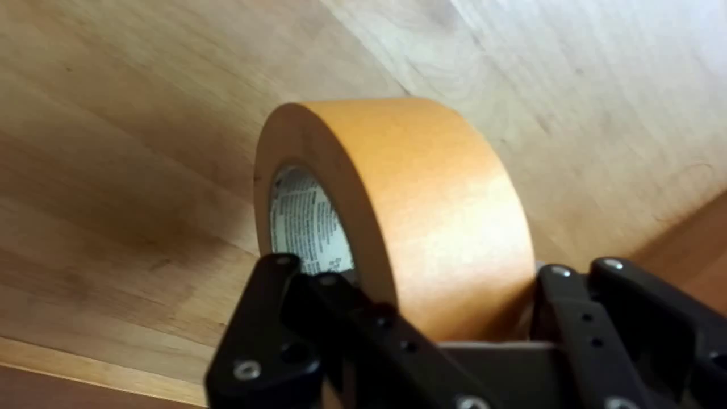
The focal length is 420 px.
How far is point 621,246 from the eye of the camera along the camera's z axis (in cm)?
39.0

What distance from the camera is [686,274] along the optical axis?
38.2 cm

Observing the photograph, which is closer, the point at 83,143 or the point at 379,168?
the point at 379,168

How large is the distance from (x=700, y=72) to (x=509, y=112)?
150mm

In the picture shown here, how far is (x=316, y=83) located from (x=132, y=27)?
0.288 ft

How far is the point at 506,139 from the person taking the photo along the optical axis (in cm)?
28.2

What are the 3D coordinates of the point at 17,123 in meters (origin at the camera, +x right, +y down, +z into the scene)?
(-0.164, -0.039, 0.197)

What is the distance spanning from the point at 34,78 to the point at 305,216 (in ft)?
0.447

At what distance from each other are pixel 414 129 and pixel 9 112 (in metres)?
0.191

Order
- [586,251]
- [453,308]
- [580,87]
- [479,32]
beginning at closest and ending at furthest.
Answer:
[453,308], [479,32], [580,87], [586,251]

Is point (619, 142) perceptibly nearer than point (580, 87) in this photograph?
No

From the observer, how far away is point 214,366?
0.087m

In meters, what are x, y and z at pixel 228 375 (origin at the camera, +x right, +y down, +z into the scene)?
(-0.028, 0.034, 0.085)

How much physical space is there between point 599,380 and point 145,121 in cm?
22.0

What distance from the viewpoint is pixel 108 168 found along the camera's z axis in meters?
0.221

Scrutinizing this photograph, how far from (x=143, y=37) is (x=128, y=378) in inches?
9.95

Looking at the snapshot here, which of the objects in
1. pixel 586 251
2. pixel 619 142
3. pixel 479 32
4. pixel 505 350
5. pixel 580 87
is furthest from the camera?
pixel 586 251

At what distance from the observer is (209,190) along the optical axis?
0.244 m

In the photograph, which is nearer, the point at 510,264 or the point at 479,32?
the point at 510,264

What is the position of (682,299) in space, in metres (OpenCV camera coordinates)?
(0.085, 0.025, 0.112)

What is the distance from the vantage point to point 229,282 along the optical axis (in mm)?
287

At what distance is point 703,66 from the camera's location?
0.963 feet

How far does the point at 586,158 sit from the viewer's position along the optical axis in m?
0.313
